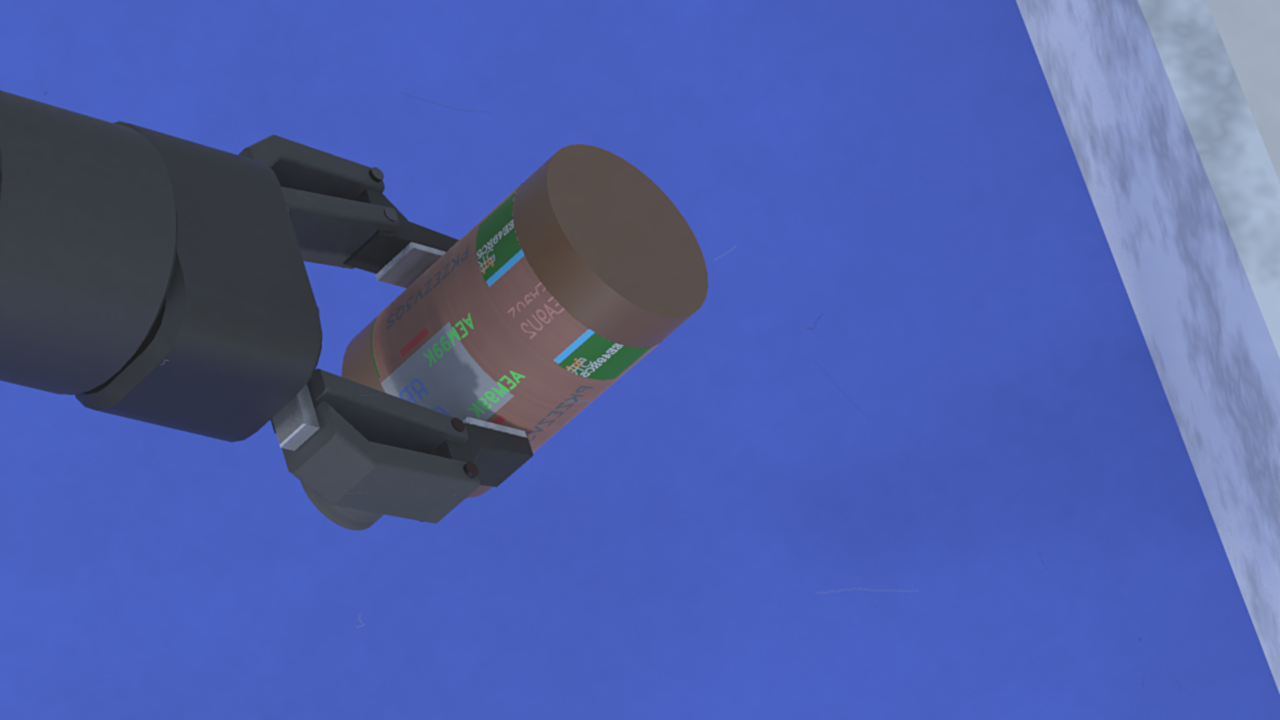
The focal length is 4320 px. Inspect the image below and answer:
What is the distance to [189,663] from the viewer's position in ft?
4.454

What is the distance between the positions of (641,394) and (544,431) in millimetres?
173

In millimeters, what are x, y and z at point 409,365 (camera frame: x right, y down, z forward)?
(-65, 2, 1224)

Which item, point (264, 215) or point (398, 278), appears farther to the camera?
point (398, 278)

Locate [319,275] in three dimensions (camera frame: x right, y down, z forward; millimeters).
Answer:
(-105, -28, 1421)

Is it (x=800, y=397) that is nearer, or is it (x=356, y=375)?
(x=356, y=375)

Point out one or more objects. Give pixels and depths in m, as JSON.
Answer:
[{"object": "bottle", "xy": [536, 304], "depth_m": 1.198}]

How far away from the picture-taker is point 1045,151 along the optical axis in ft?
4.737

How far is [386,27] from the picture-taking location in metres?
1.465

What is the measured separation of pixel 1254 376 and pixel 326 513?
0.280 m

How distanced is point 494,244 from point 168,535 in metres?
0.222

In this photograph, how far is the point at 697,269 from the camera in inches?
48.26

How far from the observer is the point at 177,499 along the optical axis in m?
1.384

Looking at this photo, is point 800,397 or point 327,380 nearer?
point 327,380

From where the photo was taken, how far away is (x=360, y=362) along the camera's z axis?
123.9 centimetres

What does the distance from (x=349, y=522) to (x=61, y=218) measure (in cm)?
20.1

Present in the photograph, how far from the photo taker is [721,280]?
1421 mm

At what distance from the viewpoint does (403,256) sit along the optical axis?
1.245 metres
